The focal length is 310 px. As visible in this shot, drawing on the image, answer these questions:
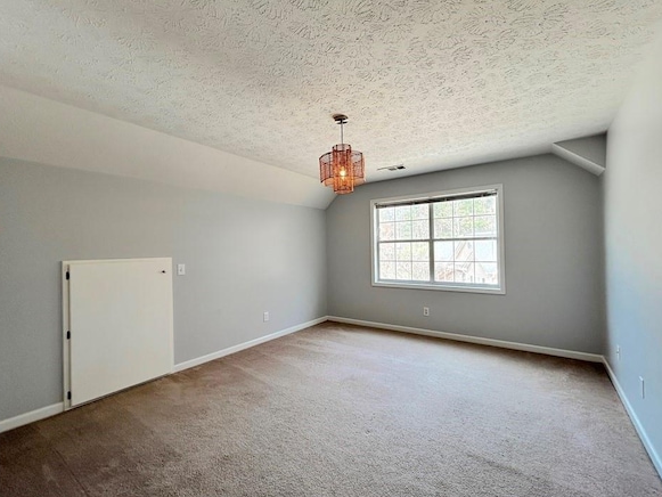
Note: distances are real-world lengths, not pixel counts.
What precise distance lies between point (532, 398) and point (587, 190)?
8.08 ft

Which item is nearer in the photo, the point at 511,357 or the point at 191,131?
the point at 191,131

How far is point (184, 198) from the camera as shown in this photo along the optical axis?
366cm

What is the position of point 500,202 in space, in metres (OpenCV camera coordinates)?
(2.28, -0.62, 4.08)

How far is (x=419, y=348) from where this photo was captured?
412cm

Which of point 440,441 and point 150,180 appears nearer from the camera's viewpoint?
point 440,441

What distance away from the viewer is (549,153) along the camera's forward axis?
375 centimetres

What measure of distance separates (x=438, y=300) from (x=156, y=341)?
12.2 ft

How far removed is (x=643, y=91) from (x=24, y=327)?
16.1 feet

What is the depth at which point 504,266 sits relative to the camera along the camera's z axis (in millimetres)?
4060

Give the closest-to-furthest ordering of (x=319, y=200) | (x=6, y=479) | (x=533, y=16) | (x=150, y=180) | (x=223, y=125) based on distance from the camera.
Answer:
(x=533, y=16), (x=6, y=479), (x=223, y=125), (x=150, y=180), (x=319, y=200)

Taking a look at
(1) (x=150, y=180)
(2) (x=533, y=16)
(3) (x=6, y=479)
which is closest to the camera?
(2) (x=533, y=16)

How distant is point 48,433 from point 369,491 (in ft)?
8.05

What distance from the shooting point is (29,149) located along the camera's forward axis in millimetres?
2519

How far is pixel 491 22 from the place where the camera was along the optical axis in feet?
5.09

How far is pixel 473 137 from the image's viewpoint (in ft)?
10.6

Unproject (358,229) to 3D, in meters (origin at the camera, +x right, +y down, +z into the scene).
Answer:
(0.49, -0.34, 5.42)

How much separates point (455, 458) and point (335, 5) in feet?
8.83

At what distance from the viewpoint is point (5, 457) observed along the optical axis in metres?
2.11

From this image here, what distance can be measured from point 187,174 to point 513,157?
406 centimetres

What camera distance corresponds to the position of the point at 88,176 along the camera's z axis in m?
2.93

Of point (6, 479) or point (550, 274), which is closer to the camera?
point (6, 479)

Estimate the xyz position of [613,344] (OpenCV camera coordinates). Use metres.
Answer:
(2.76, 0.94, 2.96)
